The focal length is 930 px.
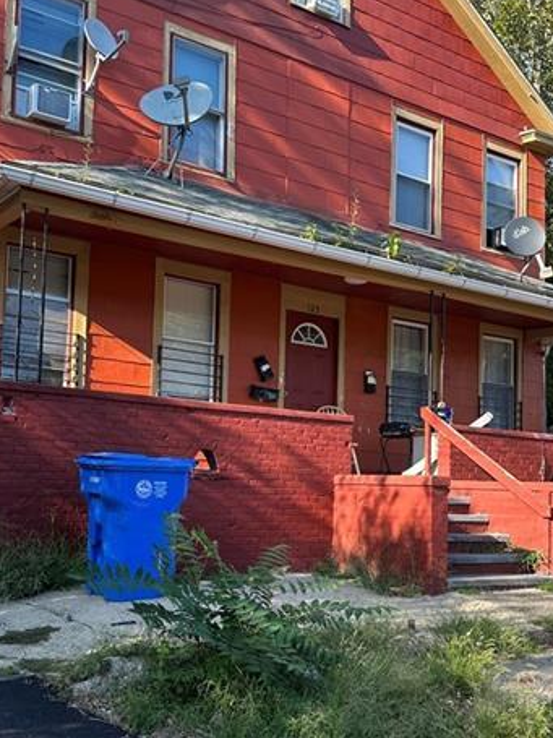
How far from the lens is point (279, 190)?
12.6 meters

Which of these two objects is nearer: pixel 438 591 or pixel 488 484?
pixel 438 591

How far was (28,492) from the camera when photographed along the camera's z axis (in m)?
7.78

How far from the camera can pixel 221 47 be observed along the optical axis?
12320mm

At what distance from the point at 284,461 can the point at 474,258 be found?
259 inches

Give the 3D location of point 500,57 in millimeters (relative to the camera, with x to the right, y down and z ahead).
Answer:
(3619, -5012, 15233)

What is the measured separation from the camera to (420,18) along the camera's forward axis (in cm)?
1464

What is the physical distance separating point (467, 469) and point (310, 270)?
9.71 feet

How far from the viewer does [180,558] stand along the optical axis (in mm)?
7677

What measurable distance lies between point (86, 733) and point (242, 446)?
186 inches

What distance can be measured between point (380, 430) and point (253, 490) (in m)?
4.00

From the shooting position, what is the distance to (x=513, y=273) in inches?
564

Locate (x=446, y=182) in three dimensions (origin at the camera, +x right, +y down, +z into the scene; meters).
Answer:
(2.63, -2.87, 14.46)

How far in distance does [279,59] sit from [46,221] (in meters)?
5.13

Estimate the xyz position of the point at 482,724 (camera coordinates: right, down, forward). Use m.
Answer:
(0.95, 1.63, 4.14)

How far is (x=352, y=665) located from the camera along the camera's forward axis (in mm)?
4864

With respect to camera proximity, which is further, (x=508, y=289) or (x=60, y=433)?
(x=508, y=289)

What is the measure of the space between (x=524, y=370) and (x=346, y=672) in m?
10.7

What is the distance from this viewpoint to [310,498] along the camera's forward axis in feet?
30.4

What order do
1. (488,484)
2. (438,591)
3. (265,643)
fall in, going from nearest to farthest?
(265,643), (438,591), (488,484)

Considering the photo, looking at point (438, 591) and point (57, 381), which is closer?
point (438, 591)

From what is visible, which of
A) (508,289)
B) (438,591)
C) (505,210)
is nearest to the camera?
(438,591)

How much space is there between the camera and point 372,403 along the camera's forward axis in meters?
12.8
